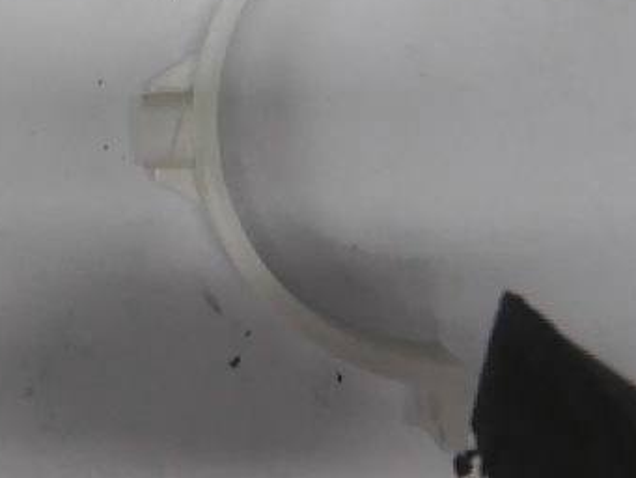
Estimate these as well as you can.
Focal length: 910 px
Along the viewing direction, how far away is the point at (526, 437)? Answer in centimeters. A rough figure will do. 11cm
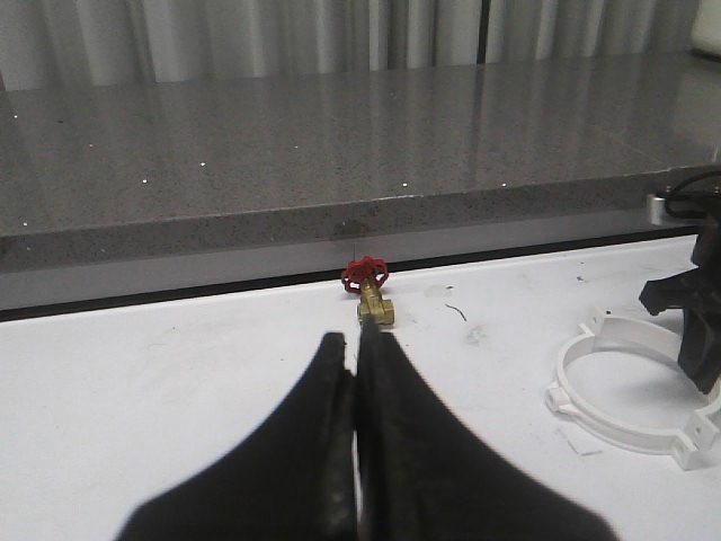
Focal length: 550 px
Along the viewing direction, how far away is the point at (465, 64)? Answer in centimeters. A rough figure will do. 120cm
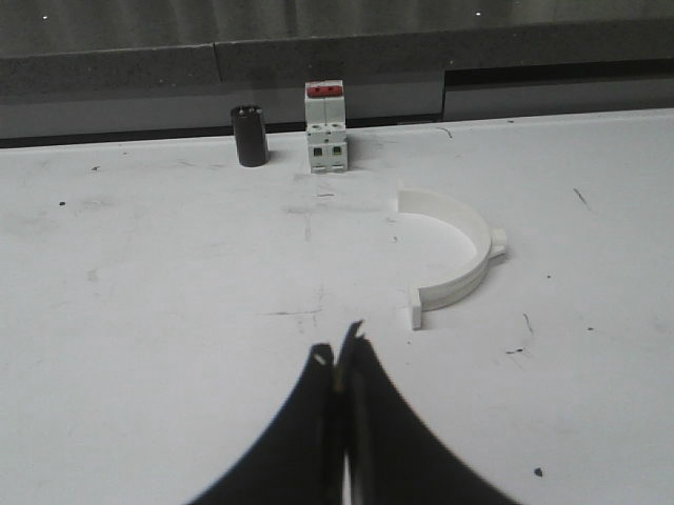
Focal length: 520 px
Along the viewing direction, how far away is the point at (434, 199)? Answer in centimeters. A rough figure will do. 41cm
